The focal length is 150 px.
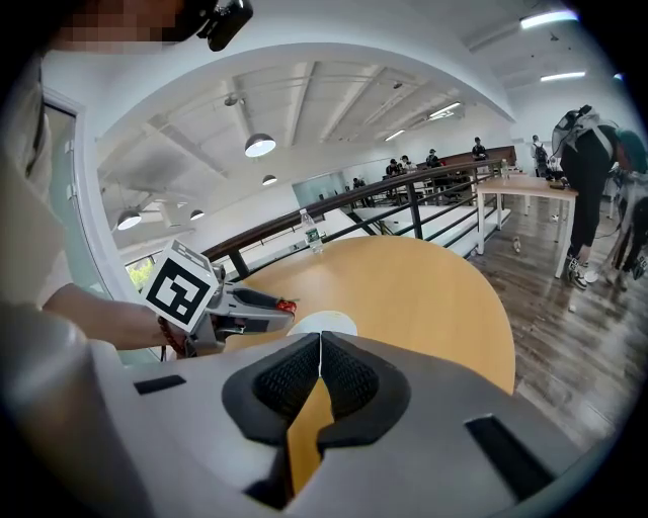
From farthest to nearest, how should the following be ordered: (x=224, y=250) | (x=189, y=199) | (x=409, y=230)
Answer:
(x=189, y=199)
(x=409, y=230)
(x=224, y=250)

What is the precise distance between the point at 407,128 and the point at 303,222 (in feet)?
20.41

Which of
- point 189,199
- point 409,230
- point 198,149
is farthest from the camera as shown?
point 189,199

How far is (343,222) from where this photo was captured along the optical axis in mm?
4069

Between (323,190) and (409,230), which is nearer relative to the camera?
(409,230)

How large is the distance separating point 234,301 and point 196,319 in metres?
0.06

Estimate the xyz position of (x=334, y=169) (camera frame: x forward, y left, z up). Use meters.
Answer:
(5.513, -0.361, 3.387)

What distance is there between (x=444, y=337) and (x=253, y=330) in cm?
29.6

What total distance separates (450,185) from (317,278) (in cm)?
378.0

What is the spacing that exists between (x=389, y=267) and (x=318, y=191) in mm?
5971

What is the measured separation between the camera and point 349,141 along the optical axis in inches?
206.40

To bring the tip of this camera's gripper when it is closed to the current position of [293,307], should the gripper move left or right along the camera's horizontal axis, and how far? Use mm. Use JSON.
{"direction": "left", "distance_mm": 44}

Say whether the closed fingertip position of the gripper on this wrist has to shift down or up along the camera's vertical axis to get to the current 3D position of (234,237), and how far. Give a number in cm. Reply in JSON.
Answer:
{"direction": "up", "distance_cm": 16.0}

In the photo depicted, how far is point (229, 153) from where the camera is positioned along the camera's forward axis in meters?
3.51

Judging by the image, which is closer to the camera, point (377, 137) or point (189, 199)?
point (189, 199)

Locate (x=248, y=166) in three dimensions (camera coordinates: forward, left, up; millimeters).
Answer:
(4658, 2727, 3188)

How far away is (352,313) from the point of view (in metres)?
0.33

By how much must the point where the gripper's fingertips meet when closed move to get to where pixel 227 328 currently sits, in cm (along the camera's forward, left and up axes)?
(6.3, 12.1, -4.2)

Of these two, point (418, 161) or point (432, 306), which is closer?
point (432, 306)

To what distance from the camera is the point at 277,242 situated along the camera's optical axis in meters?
5.86

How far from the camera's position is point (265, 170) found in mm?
4883

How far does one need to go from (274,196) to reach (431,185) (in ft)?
16.47

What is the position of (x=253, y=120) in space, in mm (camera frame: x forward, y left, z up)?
(2772, 1727, 3260)

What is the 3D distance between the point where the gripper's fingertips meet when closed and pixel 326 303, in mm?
296

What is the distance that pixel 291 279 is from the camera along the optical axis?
593 mm

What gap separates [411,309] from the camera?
0.28 m

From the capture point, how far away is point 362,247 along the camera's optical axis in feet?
2.13
